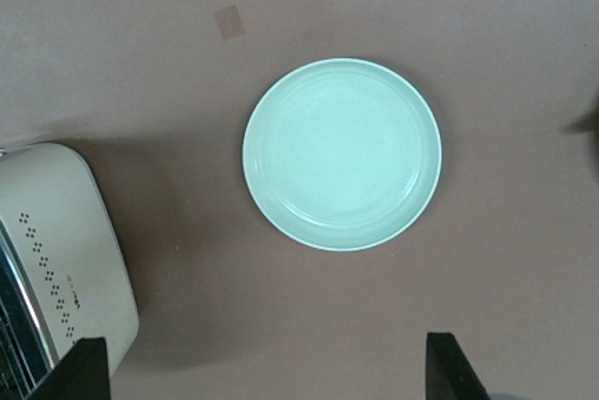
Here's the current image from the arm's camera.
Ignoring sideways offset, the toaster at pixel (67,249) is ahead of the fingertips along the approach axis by 12in.
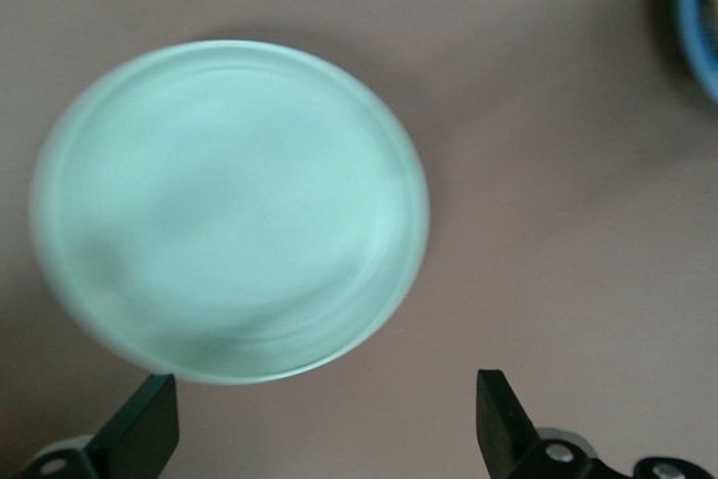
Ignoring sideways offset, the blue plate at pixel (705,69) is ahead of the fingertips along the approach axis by 5in.
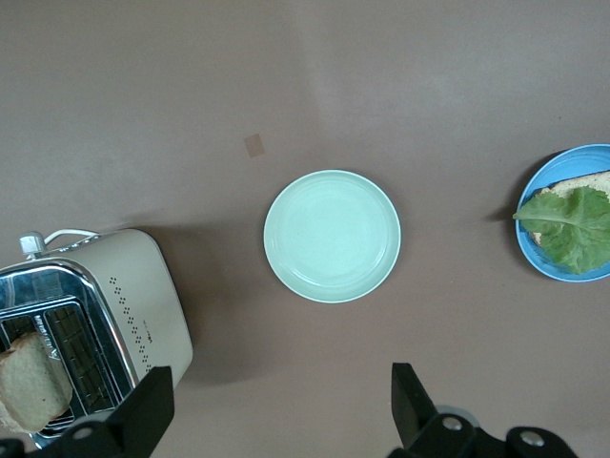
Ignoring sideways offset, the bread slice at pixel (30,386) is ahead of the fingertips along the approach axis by 9in.
